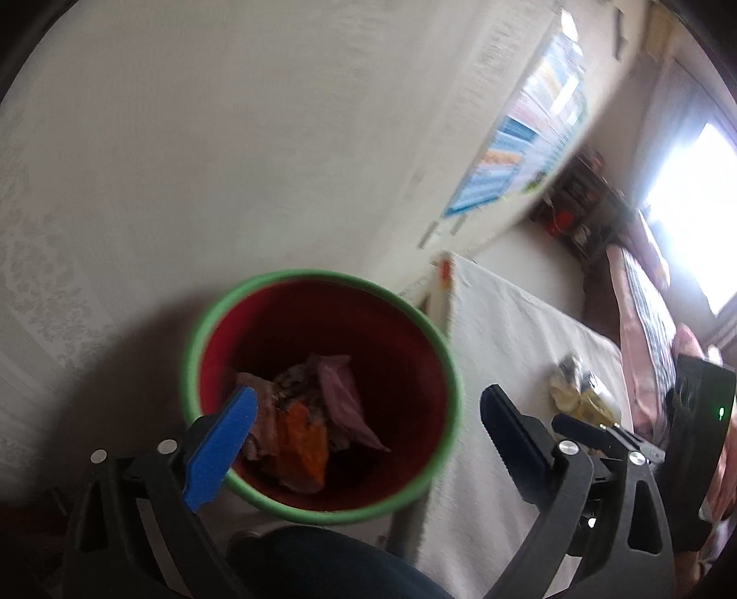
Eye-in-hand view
- the spot at pixel column 489, row 95 distance from lens: 0.32 m.
- the spot at pixel column 518, row 531 depth estimate: 0.21 m.
- depth at the spot at pixel column 184, row 495: 0.05 m.
- more distant: the spot at pixel column 363, row 403 or the spot at pixel column 569, row 237: The spot at pixel column 569, row 237.
- the spot at pixel column 272, row 263 depth from viewpoint: 0.32 m.
- the spot at pixel column 184, row 495 → the spot at pixel column 272, row 263 length: 0.30 m.
- the spot at pixel column 518, row 531 ↔ the spot at pixel column 489, row 95 distance: 0.60 m.
- the spot at pixel column 429, row 394–the spot at pixel column 363, row 403 distance: 0.13 m.
